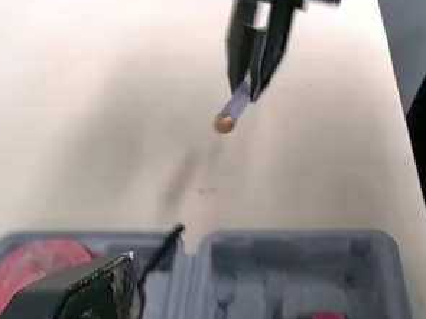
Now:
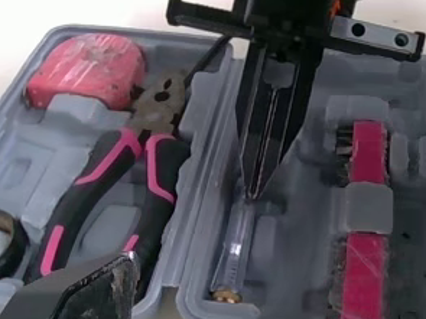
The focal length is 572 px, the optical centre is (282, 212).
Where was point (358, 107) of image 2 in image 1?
[315, 298]
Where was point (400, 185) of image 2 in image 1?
out of view
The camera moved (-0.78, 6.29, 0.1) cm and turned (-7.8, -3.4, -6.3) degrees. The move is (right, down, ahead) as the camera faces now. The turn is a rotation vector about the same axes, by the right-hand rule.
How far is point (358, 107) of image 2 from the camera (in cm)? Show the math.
Match in image 1: (315, 298)
Lens distortion: small
Corrected for the turn = (315, 298) rotated by (7.8, 3.4, 6.3) degrees = (343, 225)
Disparity in y = 225 - 107 = 118 px
Pixels from centre = 225 - 212 = 13 px
Depth = (focal length * move down - pixels from centre * move ahead) / disparity = (572 * 6.29 - 13 * 0.1) / 118 = (3597.88 - 1.3) / 118 = 3596.58 / 118 = 30.5 cm
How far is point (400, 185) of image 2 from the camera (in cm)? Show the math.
Match in image 1: out of view, so can't triangulate
Depth by eye ~ 27.7 cm
